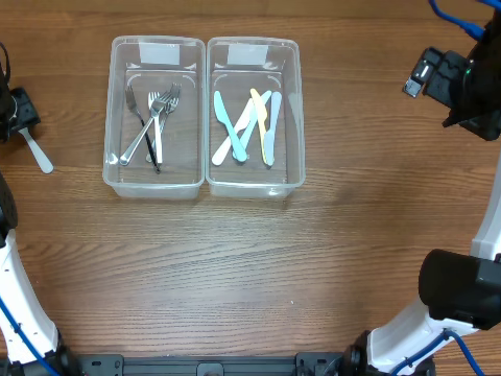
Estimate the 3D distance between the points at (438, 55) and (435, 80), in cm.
4.7
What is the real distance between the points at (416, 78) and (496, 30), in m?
0.117
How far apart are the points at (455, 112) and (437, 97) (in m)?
0.036
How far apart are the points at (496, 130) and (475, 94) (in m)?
0.101
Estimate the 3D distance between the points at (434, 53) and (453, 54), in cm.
2.6
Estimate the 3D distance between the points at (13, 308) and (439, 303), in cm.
51.3
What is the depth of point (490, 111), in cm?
61.7
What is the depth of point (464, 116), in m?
0.621
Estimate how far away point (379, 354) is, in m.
0.663
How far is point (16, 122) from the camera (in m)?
0.873
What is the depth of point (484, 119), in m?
0.617
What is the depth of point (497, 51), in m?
0.483
